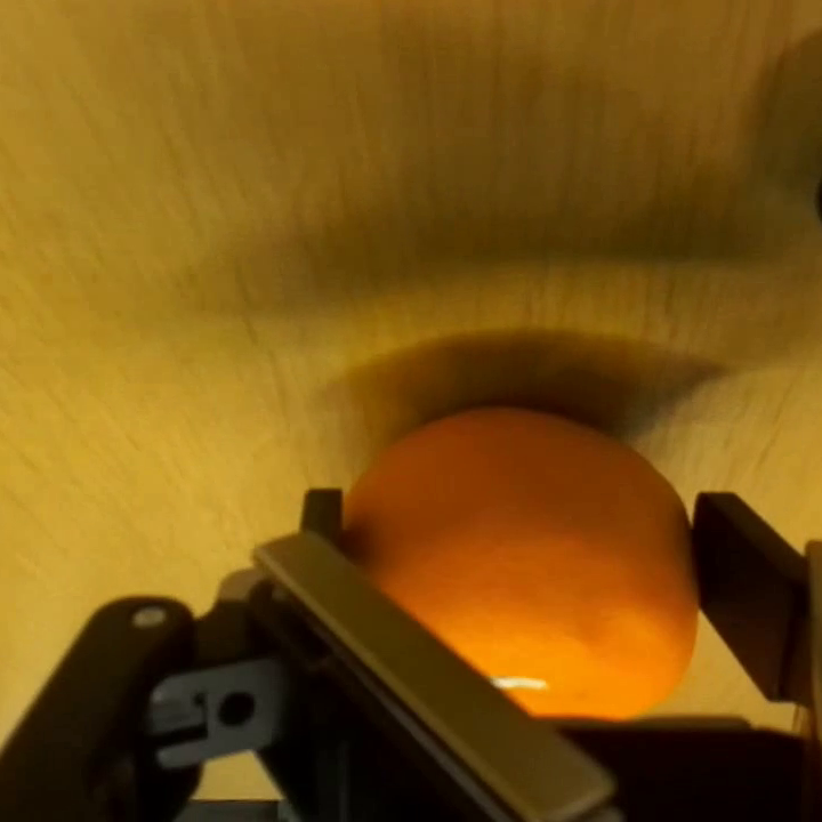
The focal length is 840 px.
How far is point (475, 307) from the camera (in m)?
0.15
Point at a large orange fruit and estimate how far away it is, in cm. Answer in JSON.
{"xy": [513, 517], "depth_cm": 13.9}
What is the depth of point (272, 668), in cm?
11.3
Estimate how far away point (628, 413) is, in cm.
17.9
